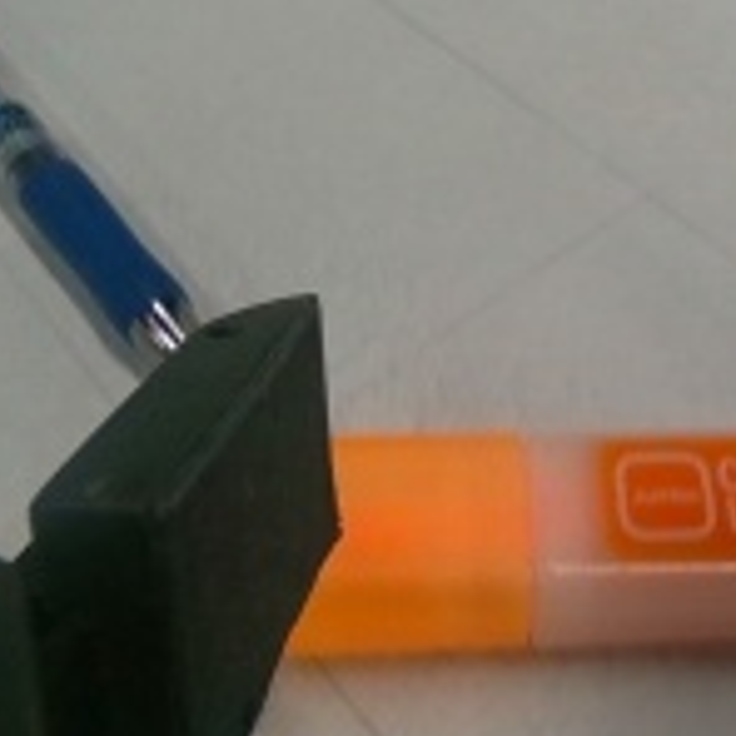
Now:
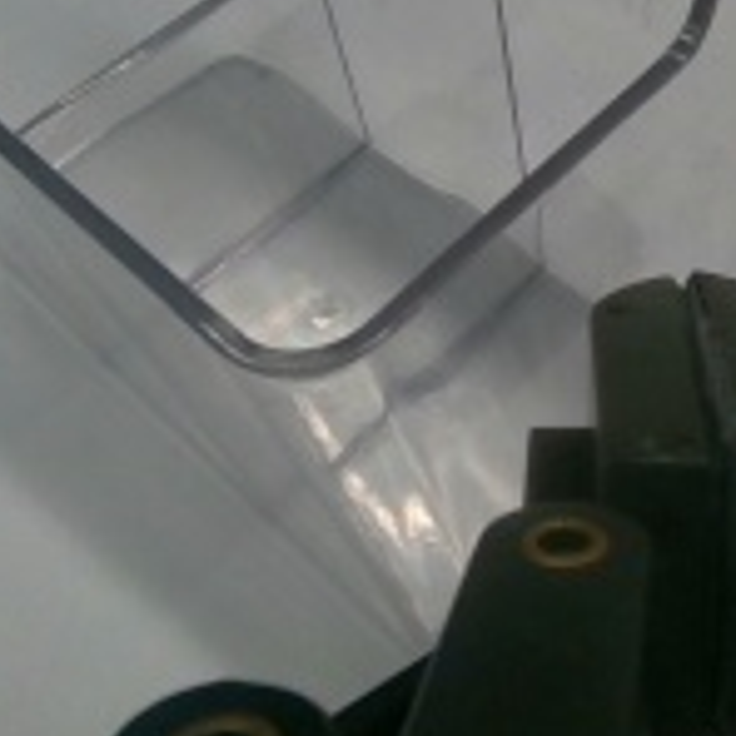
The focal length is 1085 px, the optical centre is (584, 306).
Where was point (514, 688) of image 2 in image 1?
on the gripper
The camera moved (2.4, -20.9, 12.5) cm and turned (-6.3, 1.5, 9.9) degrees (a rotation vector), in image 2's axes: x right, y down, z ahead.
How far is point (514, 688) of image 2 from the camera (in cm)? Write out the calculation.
Same point in image 1: it moves with the camera, so can't triangulate
Estimated depth ≈ 5.8 cm
